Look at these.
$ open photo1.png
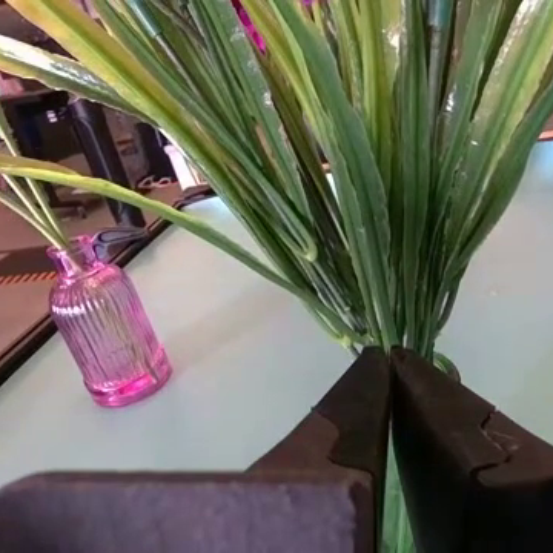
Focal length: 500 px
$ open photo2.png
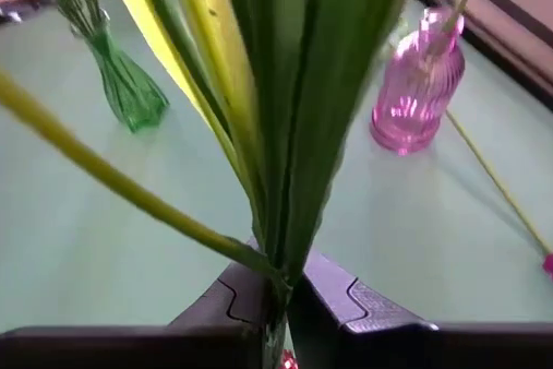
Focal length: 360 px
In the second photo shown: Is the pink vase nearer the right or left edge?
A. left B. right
B. right

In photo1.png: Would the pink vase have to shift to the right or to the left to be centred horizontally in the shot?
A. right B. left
A. right

